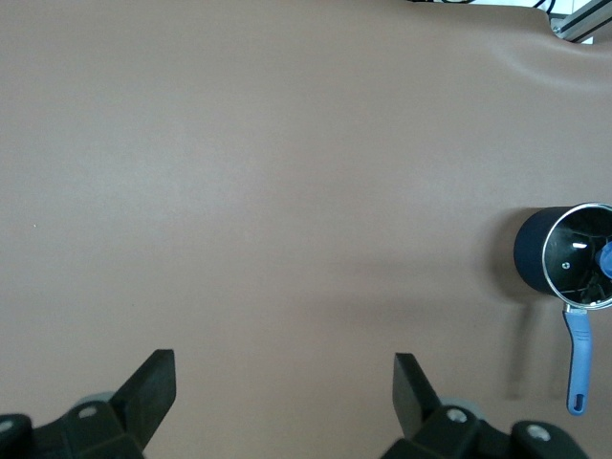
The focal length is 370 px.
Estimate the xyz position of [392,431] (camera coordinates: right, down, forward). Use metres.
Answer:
(0.152, 0.362, 0.672)

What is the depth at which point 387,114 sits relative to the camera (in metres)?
0.645

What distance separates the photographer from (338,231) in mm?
649

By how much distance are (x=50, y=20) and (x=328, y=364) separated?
0.742 meters

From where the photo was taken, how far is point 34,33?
602 mm

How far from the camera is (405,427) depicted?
133mm

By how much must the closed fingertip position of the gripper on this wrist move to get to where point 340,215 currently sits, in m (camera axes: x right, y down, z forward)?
(0.066, -0.094, 0.484)

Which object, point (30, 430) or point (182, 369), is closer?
point (30, 430)

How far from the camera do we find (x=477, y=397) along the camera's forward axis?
68.0 centimetres

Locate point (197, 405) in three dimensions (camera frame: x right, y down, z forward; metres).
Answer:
(-0.196, 0.302, 0.646)

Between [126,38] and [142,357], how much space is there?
21.20 inches

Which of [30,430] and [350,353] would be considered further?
[350,353]

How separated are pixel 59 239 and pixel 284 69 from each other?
476mm

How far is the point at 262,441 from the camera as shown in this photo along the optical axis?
0.656 meters

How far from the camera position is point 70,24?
60.4 cm

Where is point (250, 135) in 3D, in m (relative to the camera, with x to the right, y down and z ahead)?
(-0.100, -0.168, 0.631)

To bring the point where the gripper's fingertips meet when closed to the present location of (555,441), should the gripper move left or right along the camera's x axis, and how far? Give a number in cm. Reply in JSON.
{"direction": "right", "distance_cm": 7.2}

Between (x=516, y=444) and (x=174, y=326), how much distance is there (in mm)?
622

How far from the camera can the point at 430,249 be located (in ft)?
2.169

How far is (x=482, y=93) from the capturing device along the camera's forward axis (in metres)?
0.655

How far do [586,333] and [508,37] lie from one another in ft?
1.716

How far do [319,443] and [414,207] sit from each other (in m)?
0.455

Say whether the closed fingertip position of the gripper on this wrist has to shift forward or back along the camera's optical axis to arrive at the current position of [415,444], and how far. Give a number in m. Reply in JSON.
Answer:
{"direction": "back", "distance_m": 0.077}

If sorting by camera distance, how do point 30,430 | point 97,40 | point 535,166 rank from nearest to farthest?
point 30,430, point 97,40, point 535,166

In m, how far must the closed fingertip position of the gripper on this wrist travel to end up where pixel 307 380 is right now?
0.531

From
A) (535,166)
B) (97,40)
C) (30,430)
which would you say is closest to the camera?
(30,430)

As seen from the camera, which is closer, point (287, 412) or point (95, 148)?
point (95, 148)
